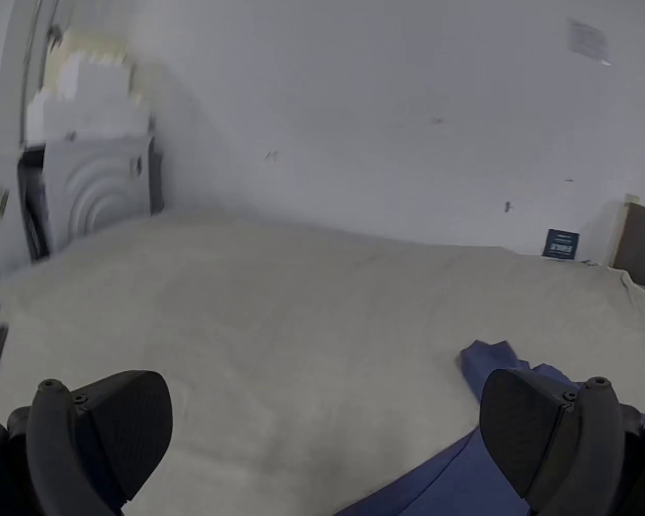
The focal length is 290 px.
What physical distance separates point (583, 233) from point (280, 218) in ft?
4.469

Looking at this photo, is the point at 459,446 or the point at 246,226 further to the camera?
the point at 246,226

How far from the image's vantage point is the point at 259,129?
113.4 centimetres

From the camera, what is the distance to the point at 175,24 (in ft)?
3.349

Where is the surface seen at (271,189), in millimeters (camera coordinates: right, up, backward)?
(-221, 291, -1217)

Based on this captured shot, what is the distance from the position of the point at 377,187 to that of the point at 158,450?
1.120 meters

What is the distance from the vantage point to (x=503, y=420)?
7.1 cm

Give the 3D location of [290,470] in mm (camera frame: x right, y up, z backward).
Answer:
(-37, -249, -283)

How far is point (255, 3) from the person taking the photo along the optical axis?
917 millimetres

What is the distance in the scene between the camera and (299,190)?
1187 millimetres

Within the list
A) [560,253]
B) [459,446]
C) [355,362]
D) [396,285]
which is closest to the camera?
[459,446]

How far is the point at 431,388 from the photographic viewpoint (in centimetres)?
40.6

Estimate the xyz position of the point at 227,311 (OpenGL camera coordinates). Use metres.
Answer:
(-0.189, -0.110, -0.560)

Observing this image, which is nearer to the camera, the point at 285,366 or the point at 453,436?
the point at 453,436

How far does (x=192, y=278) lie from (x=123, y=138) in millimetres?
817

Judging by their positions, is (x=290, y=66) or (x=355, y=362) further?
(x=290, y=66)

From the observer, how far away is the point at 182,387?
1.228ft

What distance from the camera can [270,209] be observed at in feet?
4.098

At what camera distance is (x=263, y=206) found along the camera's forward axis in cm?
125.2

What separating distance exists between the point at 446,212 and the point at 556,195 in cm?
49.8

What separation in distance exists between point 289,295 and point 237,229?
472mm

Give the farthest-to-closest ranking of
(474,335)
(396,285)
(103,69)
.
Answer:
(103,69) → (396,285) → (474,335)

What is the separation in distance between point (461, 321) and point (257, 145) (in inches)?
40.52
